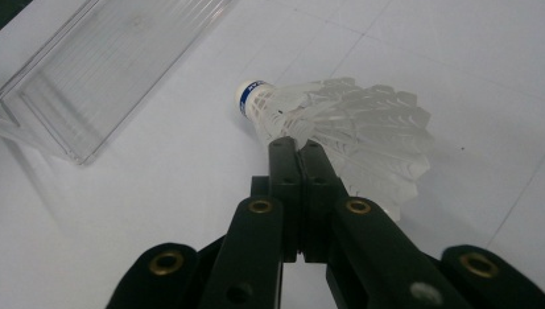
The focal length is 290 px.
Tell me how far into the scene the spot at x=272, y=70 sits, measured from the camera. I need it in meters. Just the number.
0.208
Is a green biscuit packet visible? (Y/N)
N.
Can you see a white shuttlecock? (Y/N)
Y.
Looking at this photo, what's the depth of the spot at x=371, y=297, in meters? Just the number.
0.052
